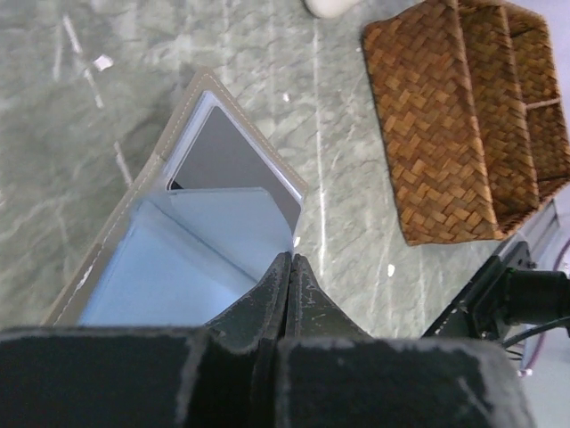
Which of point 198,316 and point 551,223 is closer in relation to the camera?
point 198,316

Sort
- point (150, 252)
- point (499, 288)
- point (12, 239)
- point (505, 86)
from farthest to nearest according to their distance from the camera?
point (499, 288) → point (505, 86) → point (150, 252) → point (12, 239)

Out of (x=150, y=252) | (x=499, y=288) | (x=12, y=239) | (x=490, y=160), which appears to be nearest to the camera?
(x=12, y=239)

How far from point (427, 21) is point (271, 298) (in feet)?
0.832

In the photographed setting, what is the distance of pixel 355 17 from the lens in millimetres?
311

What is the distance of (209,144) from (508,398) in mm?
182

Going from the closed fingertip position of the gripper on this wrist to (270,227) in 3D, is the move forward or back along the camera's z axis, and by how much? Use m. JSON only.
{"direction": "forward", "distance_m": 0.066}

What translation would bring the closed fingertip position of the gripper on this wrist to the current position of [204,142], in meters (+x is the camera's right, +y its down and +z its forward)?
(-0.043, -0.054, 0.045)

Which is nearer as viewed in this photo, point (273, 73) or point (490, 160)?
point (273, 73)

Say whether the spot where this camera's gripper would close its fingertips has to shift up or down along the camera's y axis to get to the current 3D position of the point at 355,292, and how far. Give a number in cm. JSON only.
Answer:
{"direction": "down", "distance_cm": 3.9}

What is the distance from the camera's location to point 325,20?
0.286 metres

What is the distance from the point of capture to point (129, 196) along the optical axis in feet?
0.573

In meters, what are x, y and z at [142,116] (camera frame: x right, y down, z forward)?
(-0.069, -0.048, 0.192)

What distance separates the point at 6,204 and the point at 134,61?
0.087 meters

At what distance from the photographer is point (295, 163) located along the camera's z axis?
25.4cm

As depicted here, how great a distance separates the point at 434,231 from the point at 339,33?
0.173 meters

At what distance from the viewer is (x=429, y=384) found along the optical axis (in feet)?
0.100

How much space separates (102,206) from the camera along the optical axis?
0.581 feet

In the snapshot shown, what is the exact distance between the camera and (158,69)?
20.0 cm

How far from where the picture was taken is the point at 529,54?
435mm

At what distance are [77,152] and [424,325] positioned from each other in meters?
0.301

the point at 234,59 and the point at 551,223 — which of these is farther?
the point at 551,223

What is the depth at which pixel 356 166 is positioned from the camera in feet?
0.969

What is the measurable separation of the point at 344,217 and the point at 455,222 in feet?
0.289

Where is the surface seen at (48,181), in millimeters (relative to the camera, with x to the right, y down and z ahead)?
(-98, -13, 165)

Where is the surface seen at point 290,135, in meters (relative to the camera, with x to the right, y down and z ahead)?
(0.004, -0.052, 0.254)

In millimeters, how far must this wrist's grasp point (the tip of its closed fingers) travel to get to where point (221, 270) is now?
60
